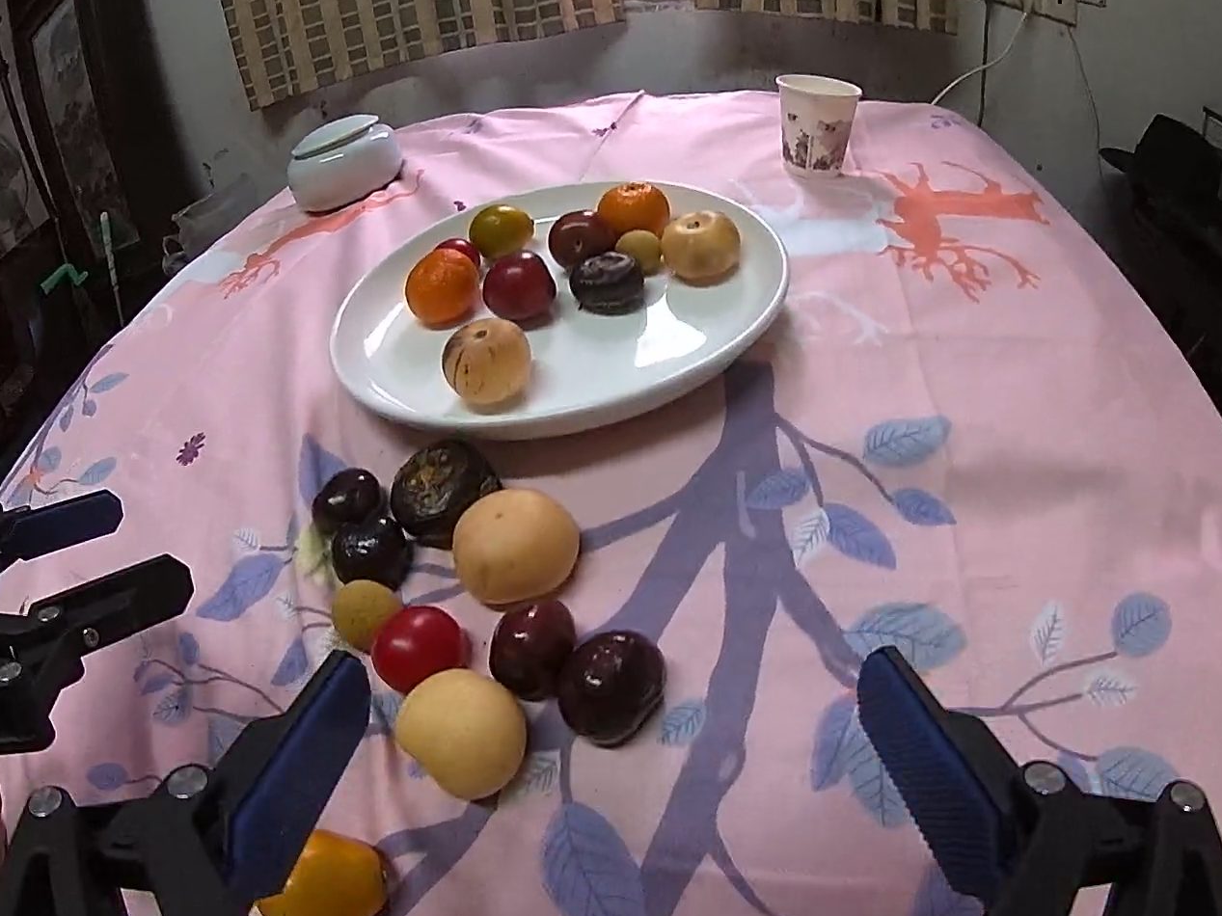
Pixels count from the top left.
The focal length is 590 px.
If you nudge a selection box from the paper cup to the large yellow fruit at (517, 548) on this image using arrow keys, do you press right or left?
left

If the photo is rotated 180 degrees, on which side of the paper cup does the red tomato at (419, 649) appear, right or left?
right

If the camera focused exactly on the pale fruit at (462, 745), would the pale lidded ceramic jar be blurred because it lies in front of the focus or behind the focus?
behind the focus

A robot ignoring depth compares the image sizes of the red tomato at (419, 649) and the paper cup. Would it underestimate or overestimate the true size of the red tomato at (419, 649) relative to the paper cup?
overestimate

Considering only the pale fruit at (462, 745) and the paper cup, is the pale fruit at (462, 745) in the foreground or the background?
the foreground

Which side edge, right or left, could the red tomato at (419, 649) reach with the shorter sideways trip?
left

